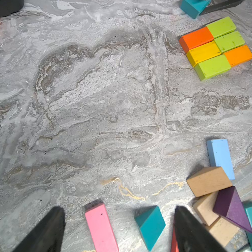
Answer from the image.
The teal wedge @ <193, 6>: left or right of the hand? right
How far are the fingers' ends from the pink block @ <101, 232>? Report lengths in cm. 16.8
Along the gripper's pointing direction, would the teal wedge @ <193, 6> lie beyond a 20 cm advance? yes
